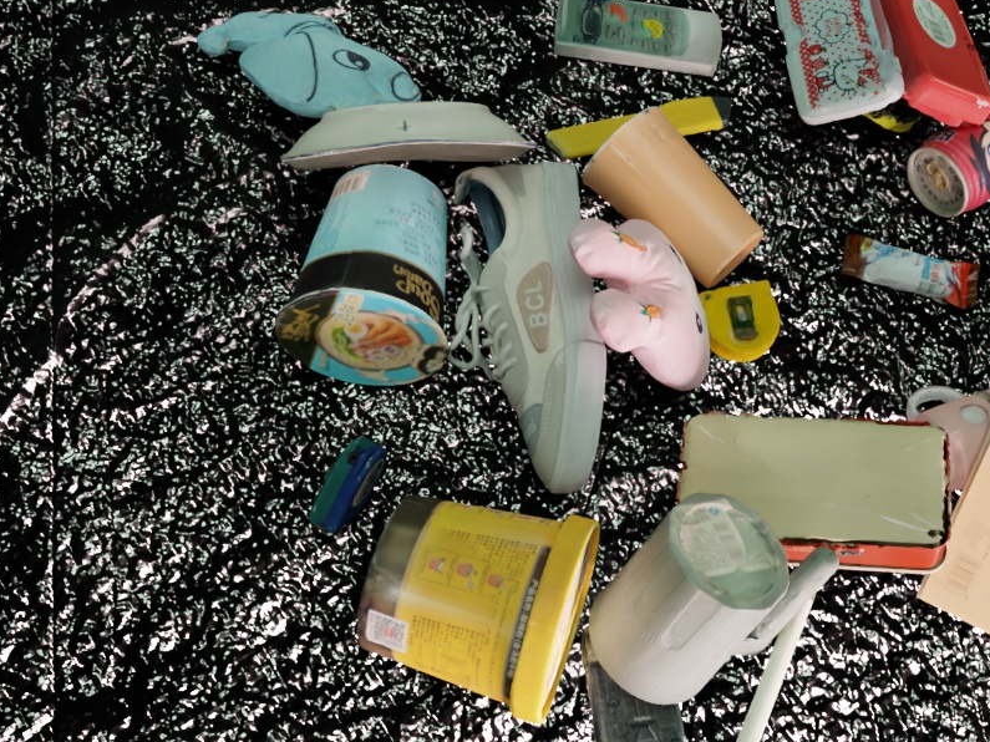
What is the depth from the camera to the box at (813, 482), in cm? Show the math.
Opposite edges: (678, 484), (949, 499)
Physical span parallel to the image plane ≈ 17.2 cm
Span in pixels = √((949 − 678)² + (499 − 484)²) = 271 px
Focal length ≈ 1140 px
Distance from the camera = focal length × physical span / span in pixels = 1140 × 17.2 / 271 = 72.4 cm
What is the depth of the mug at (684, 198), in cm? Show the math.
Opposite edges: (612, 134), (741, 263)
Physical span parallel to the image plane ≈ 13.3 cm
Span in pixels = √((741 − 612)² + (263 − 134)²) = 182 px
Distance from the camera = focal length × physical span / span in pixels = 1140 × 13.3 / 182 = 83.3 cm
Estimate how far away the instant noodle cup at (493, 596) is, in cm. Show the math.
Opposite edges: (372, 556), (577, 626)
Physical span parallel to the image plane ≈ 12.7 cm
Span in pixels = √((577 − 372)² + (626 − 556)²) = 217 px
Distance from the camera = focal length × physical span / span in pixels = 1140 × 12.7 / 217 = 66.7 cm
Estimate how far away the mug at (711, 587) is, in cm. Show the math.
Opposite edges: (765, 521), (623, 689)
Physical span parallel to the image plane ≈ 13.0 cm
Span in pixels = √((765 − 623)² + (689 − 521)²) = 220 px
Distance from the camera = focal length × physical span / span in pixels = 1140 × 13.0 / 220 = 67.4 cm
